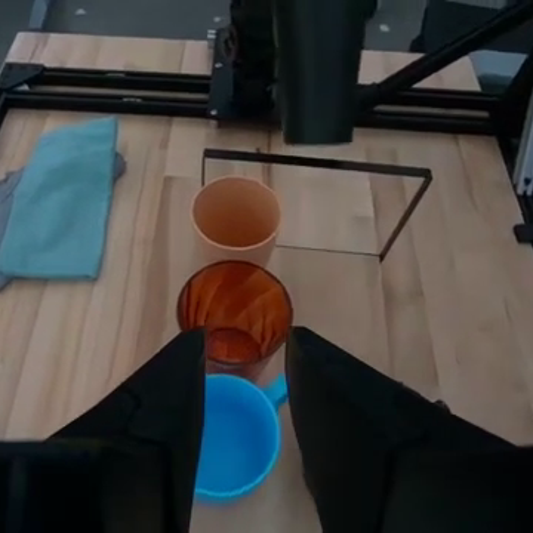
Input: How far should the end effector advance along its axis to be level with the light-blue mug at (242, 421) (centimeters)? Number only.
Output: 23.9
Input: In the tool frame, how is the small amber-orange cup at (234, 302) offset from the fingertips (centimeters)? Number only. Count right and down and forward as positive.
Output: (1.0, 11.4, 29.0)
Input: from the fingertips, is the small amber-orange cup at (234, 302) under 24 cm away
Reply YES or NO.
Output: NO
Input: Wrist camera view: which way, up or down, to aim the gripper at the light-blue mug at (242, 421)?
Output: down
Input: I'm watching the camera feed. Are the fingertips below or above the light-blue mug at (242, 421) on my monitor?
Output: above
